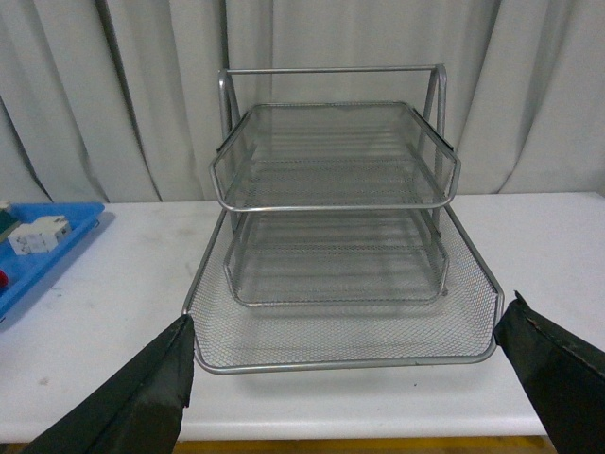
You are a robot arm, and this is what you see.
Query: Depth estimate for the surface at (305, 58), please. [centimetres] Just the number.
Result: 59.2
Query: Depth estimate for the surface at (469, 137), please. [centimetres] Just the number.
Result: 65.2
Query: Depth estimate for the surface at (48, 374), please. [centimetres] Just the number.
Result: 40.6
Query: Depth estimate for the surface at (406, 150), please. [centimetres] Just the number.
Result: 66.6
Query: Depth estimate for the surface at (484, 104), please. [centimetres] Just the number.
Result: 61.8
